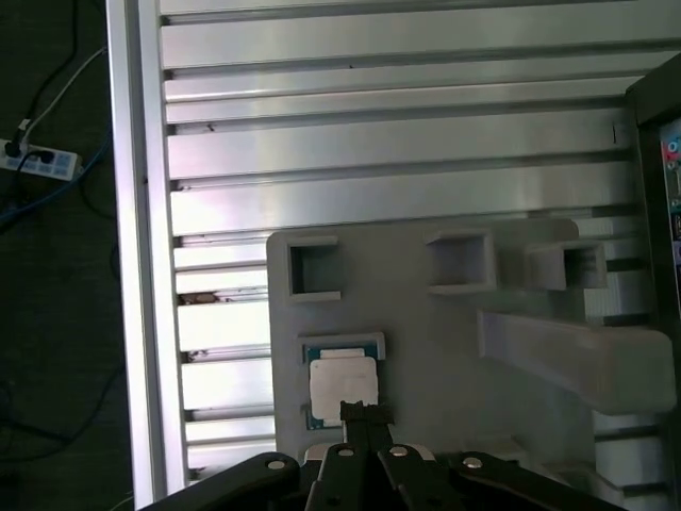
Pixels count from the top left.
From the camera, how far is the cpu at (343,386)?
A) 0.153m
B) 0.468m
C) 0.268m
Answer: C) 0.268m
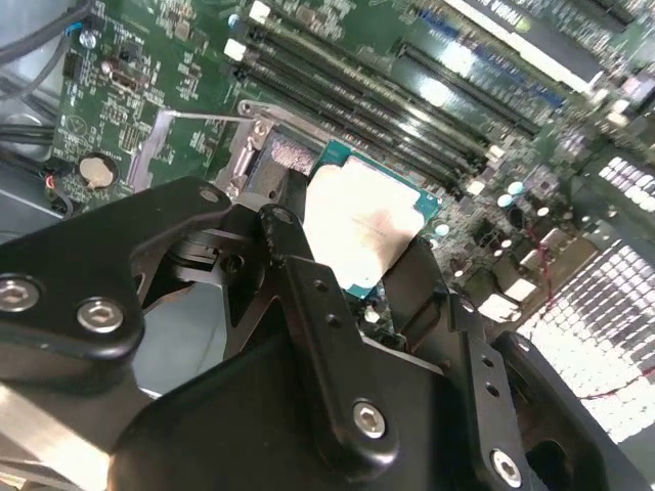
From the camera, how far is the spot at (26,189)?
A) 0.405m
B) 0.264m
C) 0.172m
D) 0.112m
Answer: B) 0.264m
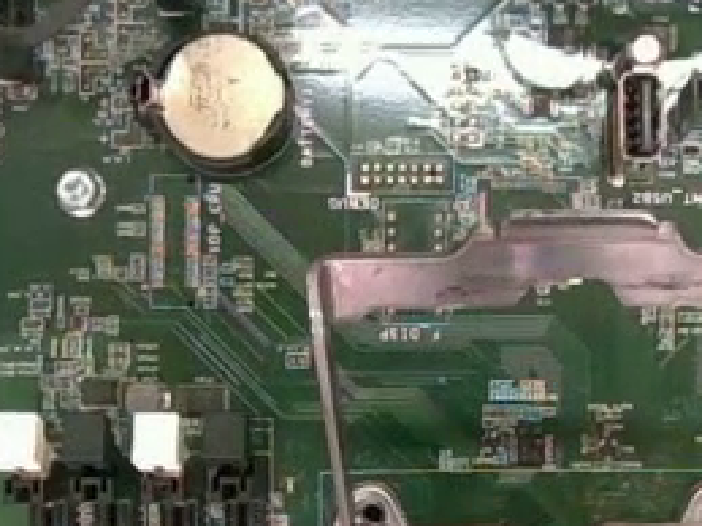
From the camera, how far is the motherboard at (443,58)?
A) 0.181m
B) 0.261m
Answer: A) 0.181m
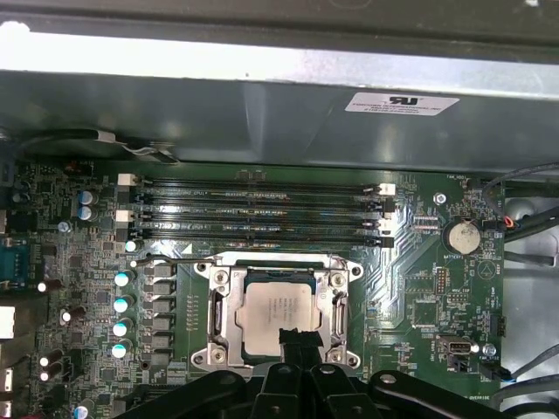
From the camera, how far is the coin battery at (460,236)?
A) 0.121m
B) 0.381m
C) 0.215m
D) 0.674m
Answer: C) 0.215m
